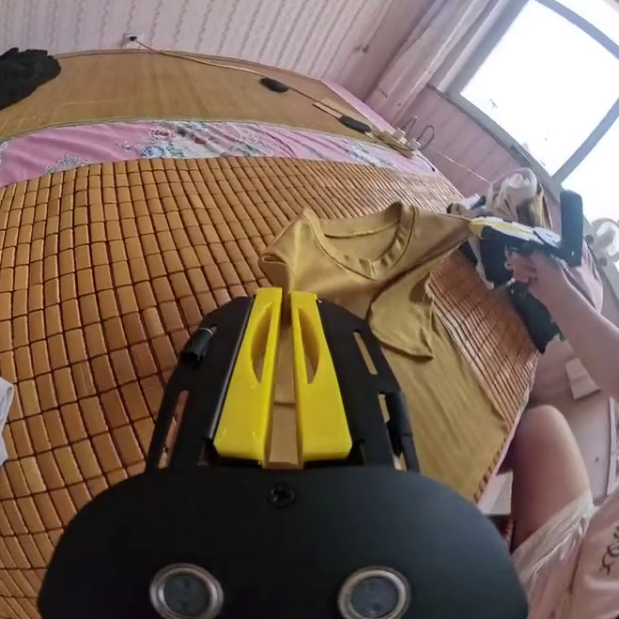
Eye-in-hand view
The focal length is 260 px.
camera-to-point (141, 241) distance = 333 millimetres
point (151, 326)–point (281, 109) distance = 933 millimetres
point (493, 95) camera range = 1275 millimetres
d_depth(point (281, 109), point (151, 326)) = 524 millimetres
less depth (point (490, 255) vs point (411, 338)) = point (411, 338)
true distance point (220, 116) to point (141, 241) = 549 millimetres
